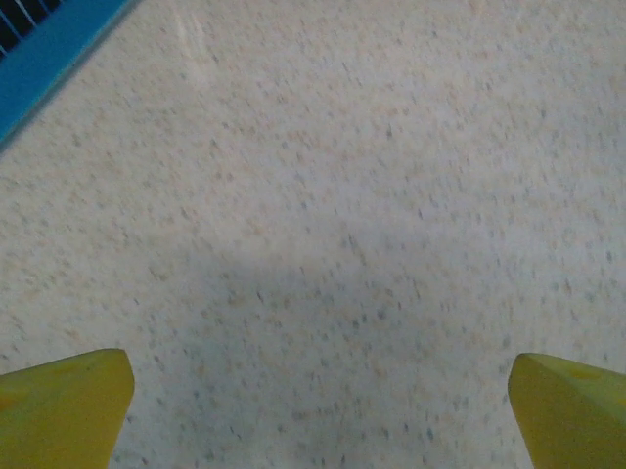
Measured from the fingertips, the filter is 364 millimetres away.
